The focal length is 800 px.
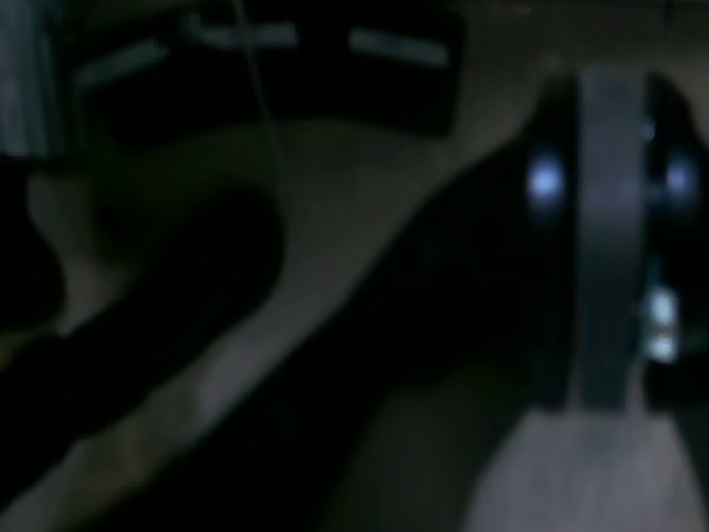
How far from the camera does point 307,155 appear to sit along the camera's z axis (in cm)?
82.8

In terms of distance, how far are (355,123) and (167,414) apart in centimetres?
41.5

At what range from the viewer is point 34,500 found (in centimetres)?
113.4

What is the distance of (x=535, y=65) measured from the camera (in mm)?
718

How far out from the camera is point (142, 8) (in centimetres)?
82.7

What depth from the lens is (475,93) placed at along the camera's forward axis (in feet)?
2.46

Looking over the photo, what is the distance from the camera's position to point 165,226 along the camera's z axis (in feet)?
3.02

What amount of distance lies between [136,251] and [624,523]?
1.927ft

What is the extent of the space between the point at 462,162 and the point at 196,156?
276 mm

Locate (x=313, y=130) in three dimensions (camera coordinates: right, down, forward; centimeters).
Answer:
(-3.6, -13.3, 81.7)

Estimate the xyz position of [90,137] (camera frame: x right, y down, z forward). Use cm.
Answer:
(-25.6, -13.5, 92.0)

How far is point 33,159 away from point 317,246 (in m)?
0.32

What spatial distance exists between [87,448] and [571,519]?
0.56 metres

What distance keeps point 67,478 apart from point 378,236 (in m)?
0.52

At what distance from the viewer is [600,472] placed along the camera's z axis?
2.675 feet

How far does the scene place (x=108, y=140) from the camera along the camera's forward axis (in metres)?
0.91

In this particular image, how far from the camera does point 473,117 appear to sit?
0.76 m

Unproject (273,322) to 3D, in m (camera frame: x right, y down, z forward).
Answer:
(-0.076, 0.056, 0.908)
